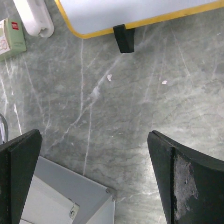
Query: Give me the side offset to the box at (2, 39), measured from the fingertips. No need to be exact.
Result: Left by 7 inches
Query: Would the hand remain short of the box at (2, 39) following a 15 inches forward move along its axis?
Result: No
